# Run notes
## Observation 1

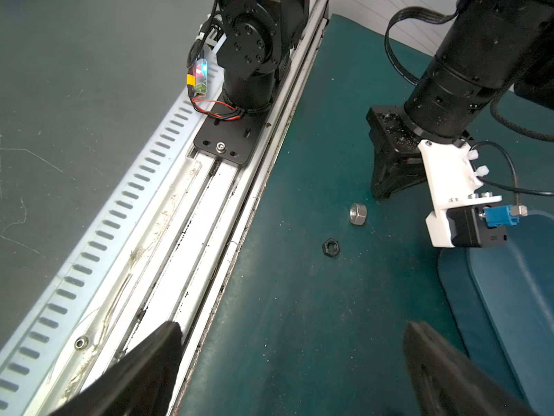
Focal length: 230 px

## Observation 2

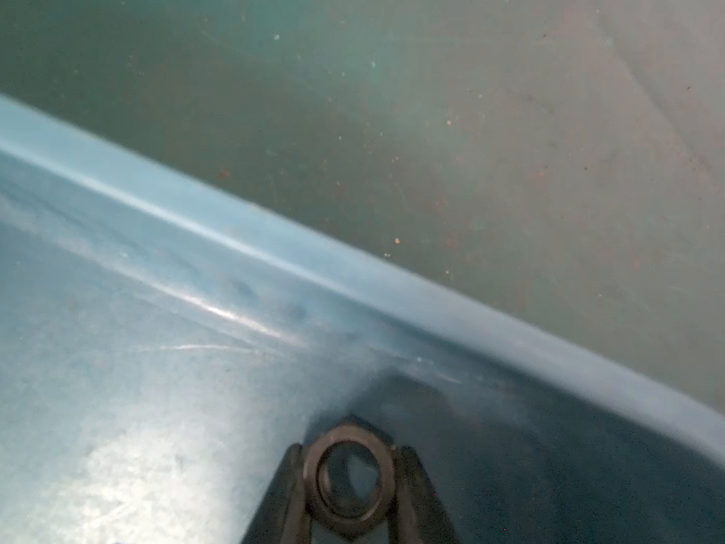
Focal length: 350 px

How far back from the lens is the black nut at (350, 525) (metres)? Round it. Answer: 0.08
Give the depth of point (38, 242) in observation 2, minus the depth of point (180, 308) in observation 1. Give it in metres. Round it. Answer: -0.15
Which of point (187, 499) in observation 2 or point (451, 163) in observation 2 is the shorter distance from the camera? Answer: point (187, 499) in observation 2
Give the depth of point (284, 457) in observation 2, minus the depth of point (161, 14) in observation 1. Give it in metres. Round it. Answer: -0.30
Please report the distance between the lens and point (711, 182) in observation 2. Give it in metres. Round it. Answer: 0.14
